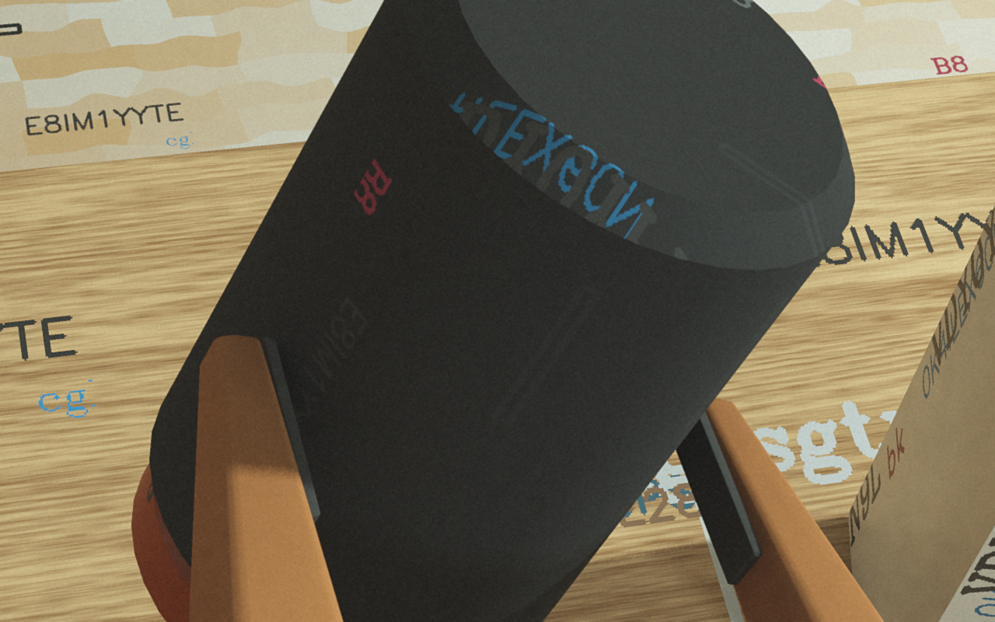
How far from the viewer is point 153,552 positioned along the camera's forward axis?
412 millimetres

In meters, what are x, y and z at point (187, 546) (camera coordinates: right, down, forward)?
(-0.053, 0.040, 0.397)

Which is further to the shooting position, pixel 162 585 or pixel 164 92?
pixel 164 92

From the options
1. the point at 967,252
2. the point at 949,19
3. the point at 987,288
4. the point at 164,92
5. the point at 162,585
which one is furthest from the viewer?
the point at 949,19

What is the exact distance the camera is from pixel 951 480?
510mm

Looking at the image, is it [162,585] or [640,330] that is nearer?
[640,330]

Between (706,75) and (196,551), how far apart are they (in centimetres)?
10.7

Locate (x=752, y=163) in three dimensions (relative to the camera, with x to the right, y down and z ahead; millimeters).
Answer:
(38, -22, 349)

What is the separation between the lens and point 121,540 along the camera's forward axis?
0.576 m

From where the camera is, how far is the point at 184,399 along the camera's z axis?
0.400 meters

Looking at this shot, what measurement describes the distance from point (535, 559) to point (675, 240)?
7.3 cm

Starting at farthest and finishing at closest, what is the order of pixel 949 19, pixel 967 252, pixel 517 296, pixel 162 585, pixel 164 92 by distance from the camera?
pixel 949 19 > pixel 164 92 > pixel 967 252 > pixel 162 585 > pixel 517 296

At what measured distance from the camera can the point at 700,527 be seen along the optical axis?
0.598 m

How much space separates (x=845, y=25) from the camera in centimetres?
155.9

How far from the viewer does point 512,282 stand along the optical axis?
0.340 metres

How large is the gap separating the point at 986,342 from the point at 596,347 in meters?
0.172

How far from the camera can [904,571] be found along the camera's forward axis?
0.543m

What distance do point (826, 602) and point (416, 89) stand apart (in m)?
0.111

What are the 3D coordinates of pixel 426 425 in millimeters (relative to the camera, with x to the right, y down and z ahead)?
(-11, 18, 359)

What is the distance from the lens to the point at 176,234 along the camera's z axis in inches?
24.86

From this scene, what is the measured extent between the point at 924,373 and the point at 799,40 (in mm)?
1029
